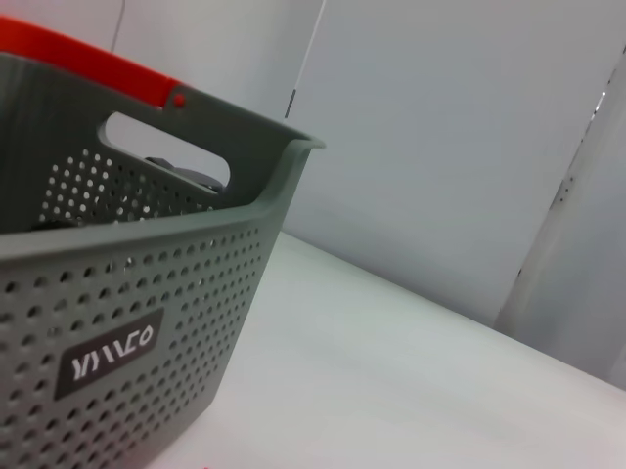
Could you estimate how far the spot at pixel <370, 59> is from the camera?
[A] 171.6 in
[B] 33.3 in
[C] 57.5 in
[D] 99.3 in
[B] 33.3 in
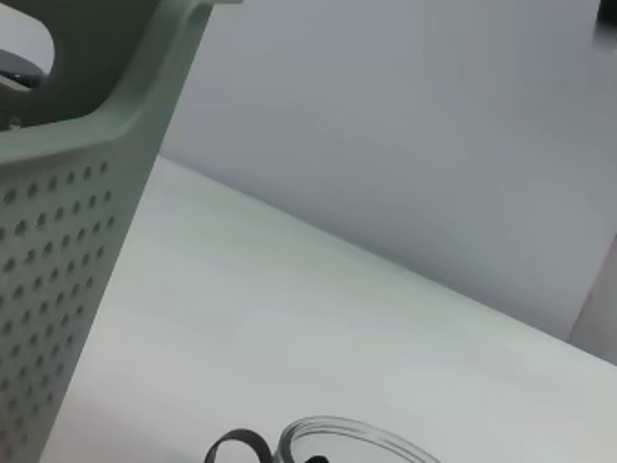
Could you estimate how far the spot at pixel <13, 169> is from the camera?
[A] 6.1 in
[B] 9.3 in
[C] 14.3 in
[B] 9.3 in
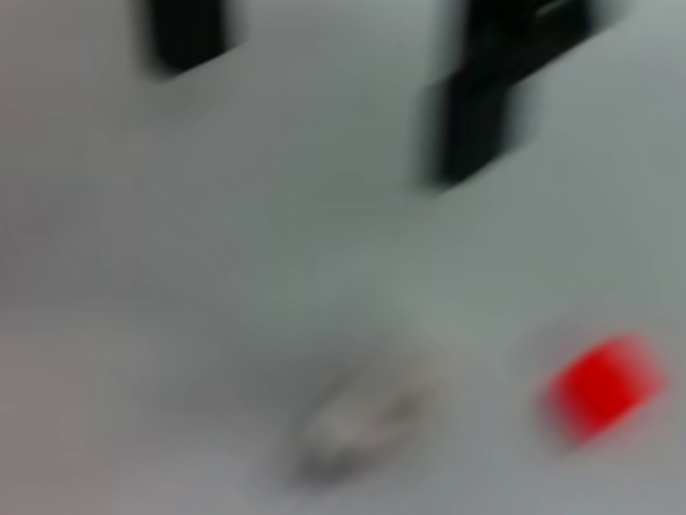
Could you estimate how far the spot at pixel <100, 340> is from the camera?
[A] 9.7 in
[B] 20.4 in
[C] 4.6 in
[A] 9.7 in
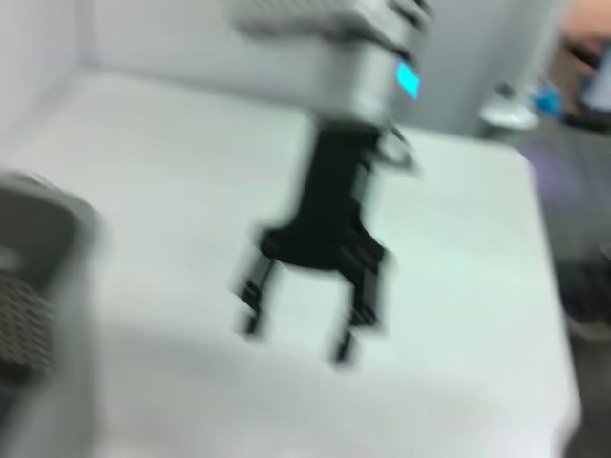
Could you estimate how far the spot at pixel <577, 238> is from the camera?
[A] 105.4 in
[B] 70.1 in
[B] 70.1 in
